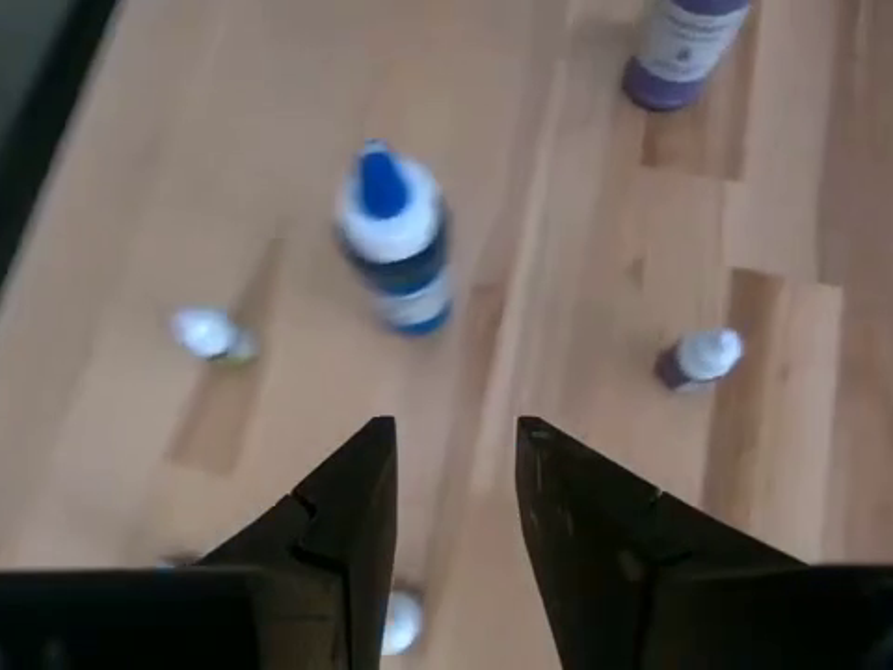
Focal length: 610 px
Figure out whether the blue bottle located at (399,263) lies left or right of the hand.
Left.
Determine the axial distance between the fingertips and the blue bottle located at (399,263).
3 inches.
